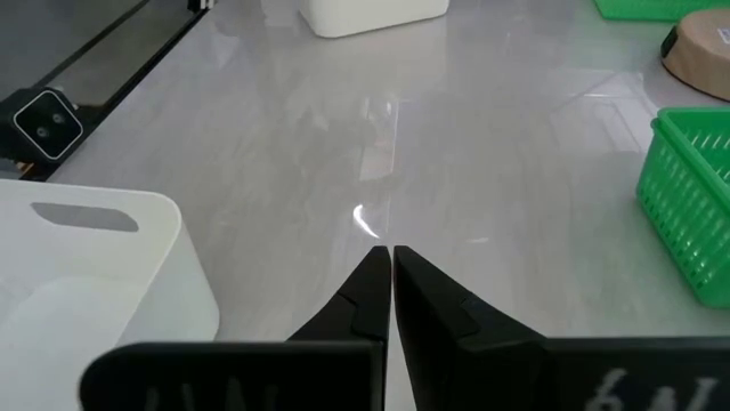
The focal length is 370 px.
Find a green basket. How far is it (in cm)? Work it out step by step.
Position in the image: (682, 190)
Endpoints: (683, 109), (683, 273)
Size in the image = 273 − 109 = 164 px
Physical size ≈ 10.0 cm
Depth = focal length × physical size / size in the image = 370 × 10.0 / 164 = 22.6 cm
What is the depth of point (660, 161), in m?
0.22
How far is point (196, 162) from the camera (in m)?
0.30
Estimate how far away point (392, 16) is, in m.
0.44
